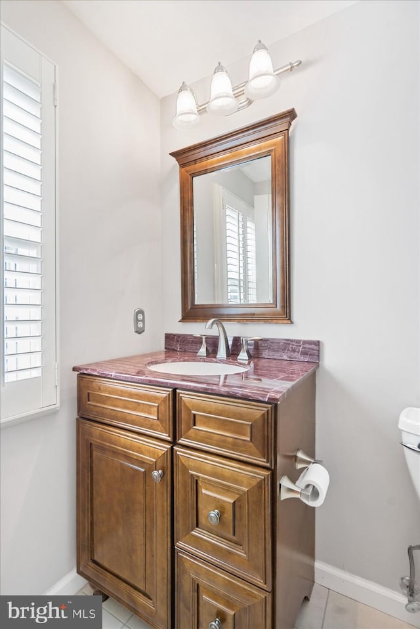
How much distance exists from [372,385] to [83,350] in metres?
1.20

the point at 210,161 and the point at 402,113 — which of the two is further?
the point at 210,161

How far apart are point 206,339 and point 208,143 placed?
1.00 meters

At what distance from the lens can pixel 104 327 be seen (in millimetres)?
1454

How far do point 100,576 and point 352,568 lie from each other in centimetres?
100

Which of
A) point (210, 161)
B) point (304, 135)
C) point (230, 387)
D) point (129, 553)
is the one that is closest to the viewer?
point (230, 387)

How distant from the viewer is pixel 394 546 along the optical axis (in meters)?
1.18

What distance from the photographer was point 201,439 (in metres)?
0.95

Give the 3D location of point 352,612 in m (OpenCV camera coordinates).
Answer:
(0.55, 1.15, 1.20)

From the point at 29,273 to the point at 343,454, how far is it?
1413 mm

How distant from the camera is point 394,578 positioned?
1186mm

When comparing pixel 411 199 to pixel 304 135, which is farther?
pixel 304 135

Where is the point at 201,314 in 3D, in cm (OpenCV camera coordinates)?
(-4, 0, 163)

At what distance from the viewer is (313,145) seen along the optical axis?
1.33 metres

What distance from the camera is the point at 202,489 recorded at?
3.10 ft

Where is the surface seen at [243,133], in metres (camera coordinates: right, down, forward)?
(0.16, -0.86, 1.47)

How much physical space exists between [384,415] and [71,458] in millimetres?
1274

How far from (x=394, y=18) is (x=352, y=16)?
169 mm

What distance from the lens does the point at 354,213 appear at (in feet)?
4.09

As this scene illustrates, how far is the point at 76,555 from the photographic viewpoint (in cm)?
129

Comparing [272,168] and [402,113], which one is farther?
[272,168]

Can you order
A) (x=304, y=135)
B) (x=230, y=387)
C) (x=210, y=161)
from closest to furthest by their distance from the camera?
(x=230, y=387), (x=304, y=135), (x=210, y=161)

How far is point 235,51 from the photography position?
1.49m
